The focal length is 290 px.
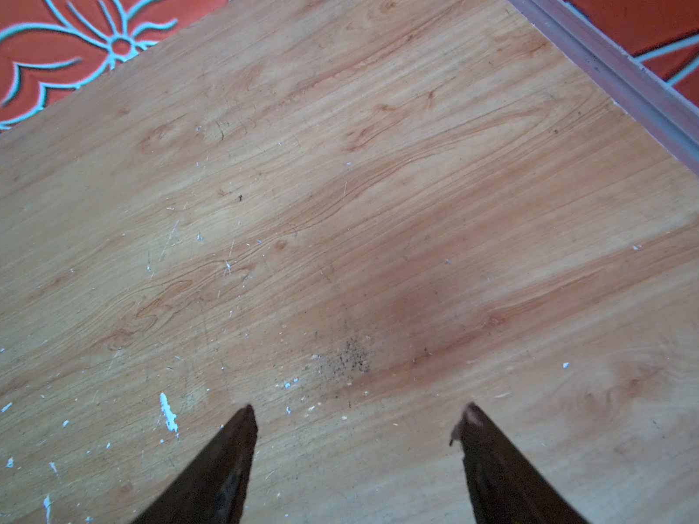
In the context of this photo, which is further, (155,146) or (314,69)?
(155,146)

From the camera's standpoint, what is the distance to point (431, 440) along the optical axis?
0.546 ft

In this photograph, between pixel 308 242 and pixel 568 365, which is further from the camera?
pixel 308 242

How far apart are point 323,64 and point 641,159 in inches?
10.55

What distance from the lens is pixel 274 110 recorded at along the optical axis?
0.932 ft

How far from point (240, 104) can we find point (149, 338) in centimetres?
22.1

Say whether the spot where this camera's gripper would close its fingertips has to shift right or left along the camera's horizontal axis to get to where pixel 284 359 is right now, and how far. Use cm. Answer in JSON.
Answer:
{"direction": "left", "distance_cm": 4.6}

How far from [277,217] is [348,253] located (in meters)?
0.070

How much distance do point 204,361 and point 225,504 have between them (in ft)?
0.520

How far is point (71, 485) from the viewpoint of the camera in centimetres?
21.6

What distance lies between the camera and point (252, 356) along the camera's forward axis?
0.211m

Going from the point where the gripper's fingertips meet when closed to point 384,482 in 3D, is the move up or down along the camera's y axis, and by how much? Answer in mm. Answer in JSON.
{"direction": "down", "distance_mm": 68}

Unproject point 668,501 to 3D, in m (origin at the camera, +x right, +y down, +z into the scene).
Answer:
(0.148, 0.104, 0.134)

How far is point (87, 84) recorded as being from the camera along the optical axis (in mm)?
386

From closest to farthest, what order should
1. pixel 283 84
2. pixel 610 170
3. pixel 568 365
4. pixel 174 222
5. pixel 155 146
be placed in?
pixel 568 365 < pixel 610 170 < pixel 174 222 < pixel 283 84 < pixel 155 146

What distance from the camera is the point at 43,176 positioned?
0.346m

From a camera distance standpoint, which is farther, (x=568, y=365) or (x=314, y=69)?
(x=314, y=69)

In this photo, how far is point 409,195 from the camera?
21.8 centimetres

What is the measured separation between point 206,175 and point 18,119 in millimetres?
381

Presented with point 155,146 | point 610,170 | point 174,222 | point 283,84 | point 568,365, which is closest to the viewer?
point 568,365

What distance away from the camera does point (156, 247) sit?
0.267 m

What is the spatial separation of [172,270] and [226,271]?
0.053m

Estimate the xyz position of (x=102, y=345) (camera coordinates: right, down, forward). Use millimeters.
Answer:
(-202, 63, 249)

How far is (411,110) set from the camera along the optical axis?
24.2cm

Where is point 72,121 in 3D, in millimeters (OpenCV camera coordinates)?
(-342, -163, 369)

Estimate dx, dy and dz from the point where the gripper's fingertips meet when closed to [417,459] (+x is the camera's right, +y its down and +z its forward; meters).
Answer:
(0.036, 0.055, 0.070)

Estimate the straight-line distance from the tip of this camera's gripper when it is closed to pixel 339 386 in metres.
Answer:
0.097
